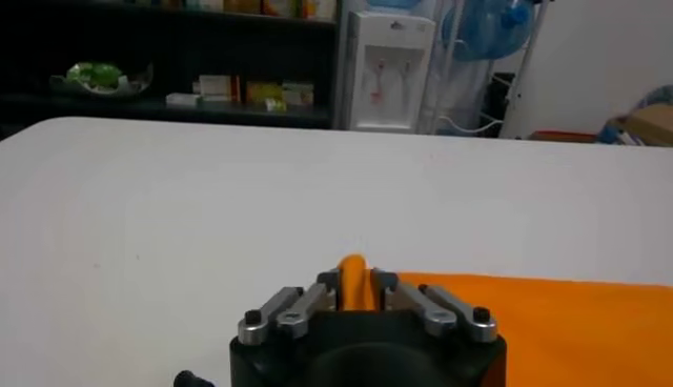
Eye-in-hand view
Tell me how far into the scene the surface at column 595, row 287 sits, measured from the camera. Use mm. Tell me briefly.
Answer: Somewhere near 234mm.
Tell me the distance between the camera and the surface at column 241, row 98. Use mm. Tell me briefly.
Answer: 1639mm, roughly.
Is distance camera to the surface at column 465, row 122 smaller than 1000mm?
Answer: nope
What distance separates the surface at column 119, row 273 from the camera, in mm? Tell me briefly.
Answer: Depth: 215mm.
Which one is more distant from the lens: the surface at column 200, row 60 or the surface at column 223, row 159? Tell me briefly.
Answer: The surface at column 200, row 60, I'd say.
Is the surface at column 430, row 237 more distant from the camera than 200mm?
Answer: yep
